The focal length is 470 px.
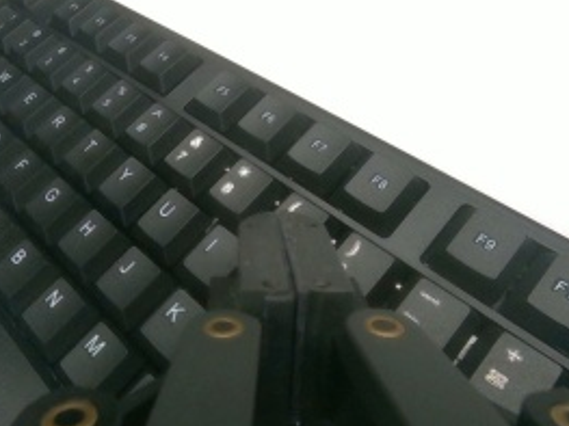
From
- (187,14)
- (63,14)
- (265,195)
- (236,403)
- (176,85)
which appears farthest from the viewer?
(187,14)

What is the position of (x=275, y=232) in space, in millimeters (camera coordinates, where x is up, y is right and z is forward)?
(-4, -2, 91)

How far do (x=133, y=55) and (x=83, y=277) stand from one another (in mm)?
83

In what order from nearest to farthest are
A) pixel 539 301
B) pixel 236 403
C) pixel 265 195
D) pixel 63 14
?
1. pixel 236 403
2. pixel 539 301
3. pixel 265 195
4. pixel 63 14

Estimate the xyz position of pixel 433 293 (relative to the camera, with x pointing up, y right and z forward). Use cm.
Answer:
(-1.8, 3.2, 10.7)

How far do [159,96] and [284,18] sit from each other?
0.07 m

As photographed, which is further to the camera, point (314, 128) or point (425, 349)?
point (314, 128)

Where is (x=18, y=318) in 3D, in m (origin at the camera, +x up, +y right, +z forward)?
(-0.029, -0.072, 0.120)

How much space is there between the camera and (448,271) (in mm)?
111

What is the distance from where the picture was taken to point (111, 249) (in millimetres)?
123

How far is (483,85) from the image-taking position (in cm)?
16.5

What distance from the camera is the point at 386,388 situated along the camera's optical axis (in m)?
0.06

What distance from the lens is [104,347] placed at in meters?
0.11

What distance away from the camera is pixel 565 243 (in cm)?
11.1

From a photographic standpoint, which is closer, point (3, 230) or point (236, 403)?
point (236, 403)

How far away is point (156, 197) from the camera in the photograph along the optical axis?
13.2cm

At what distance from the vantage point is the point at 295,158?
0.421 ft

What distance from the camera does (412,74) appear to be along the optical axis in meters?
0.17

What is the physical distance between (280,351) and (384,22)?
0.15 metres

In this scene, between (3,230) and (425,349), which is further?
(3,230)

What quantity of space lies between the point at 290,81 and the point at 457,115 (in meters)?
0.06

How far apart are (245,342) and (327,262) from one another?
0.93 inches

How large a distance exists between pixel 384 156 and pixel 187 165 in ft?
0.18
